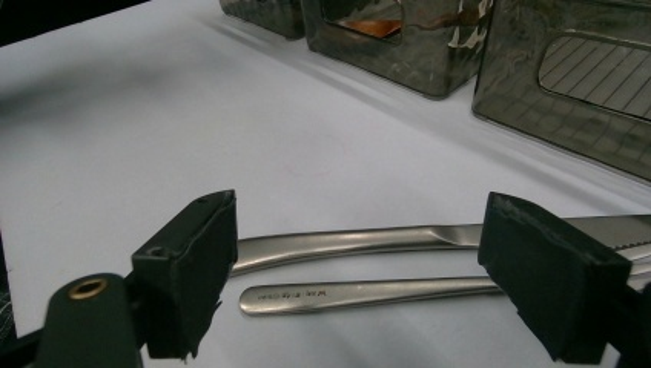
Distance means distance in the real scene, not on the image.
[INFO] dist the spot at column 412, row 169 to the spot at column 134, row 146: 19.6 centimeters
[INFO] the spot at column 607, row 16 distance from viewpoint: 13.9 centimeters
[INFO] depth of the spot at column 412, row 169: 18.7 centimeters
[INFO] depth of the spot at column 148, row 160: 22.7 centimeters
